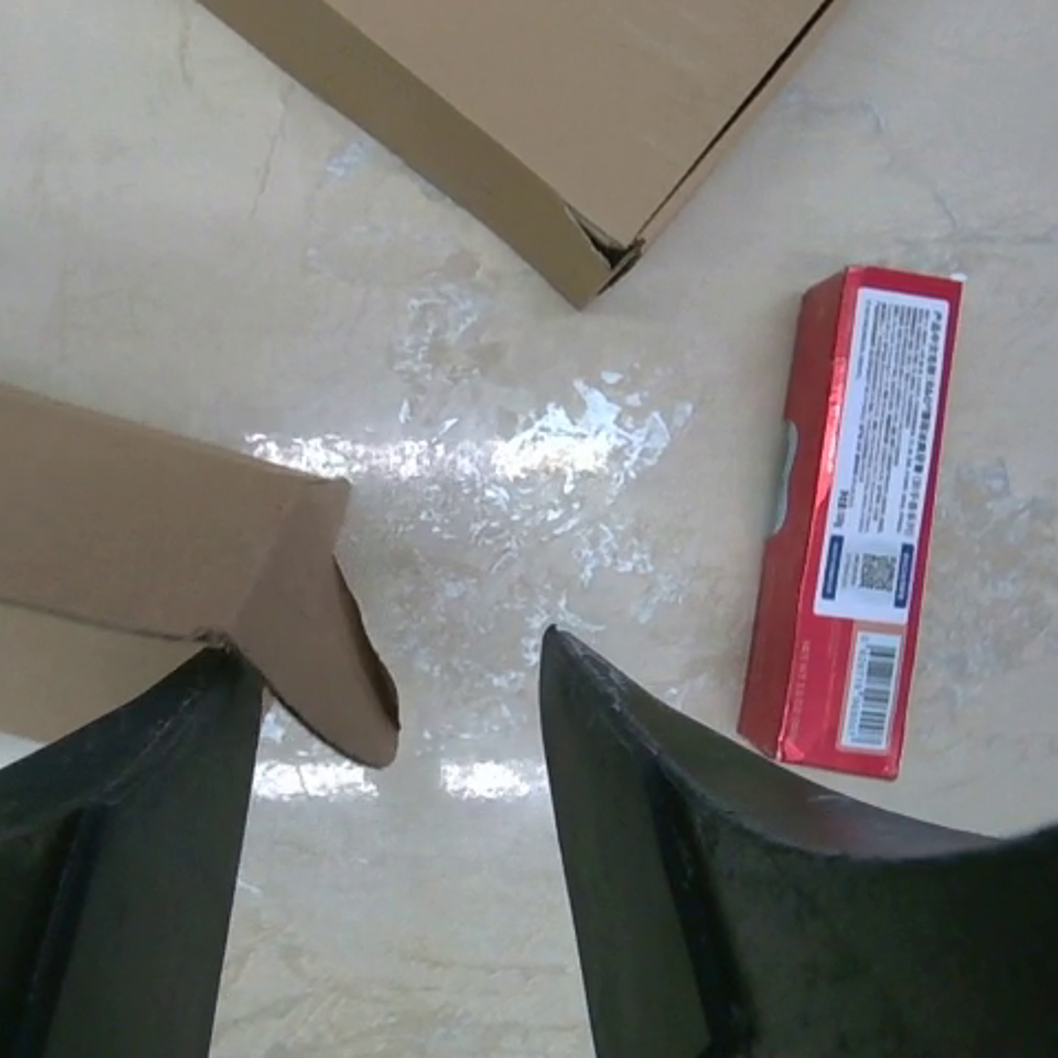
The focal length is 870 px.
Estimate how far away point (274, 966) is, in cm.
35.4
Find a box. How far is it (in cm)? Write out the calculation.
Pixel: (865, 406)
Endpoints: (816, 766), (888, 271)
Apparent size = sqrt((888 - 816)^2 + (766 - 271)^2) = 500 px
Real size: about 18.3 cm
Depth = focal length * real size / apparent size = 870 * 18.3 / 500 = 31.8 cm
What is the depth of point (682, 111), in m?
0.288
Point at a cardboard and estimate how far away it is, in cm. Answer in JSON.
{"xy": [571, 120], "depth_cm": 28.7}
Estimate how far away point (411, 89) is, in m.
0.294
